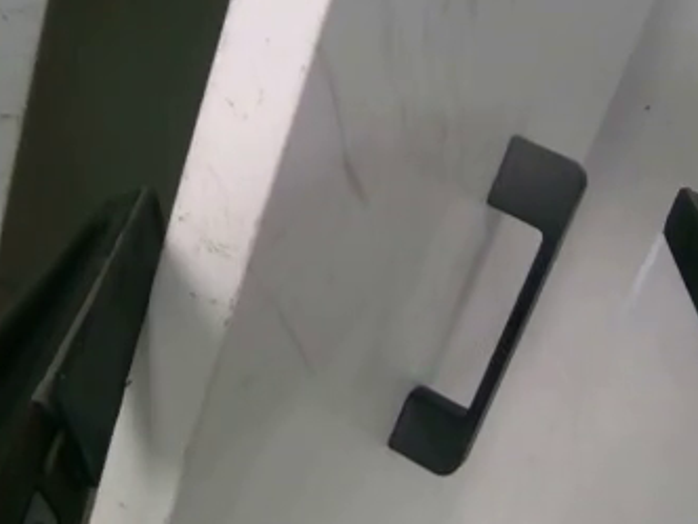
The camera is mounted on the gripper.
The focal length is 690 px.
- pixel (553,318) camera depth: 630 millimeters
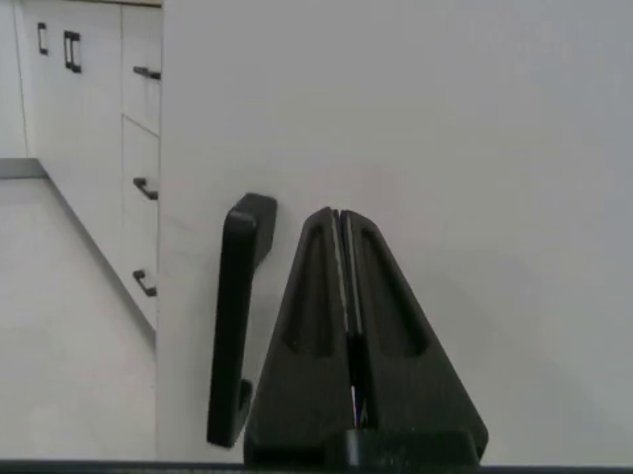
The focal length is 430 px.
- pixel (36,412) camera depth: 845 millimeters
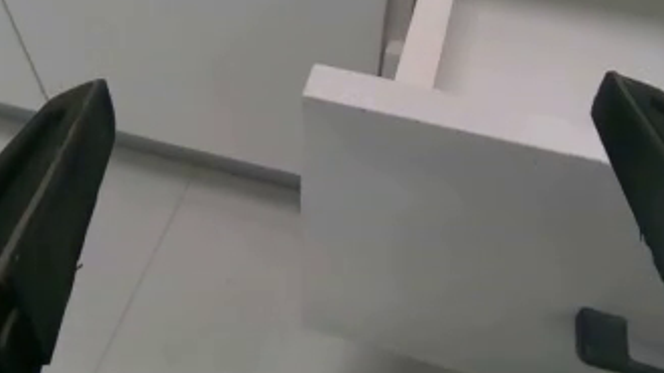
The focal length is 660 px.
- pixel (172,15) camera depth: 580 millimeters
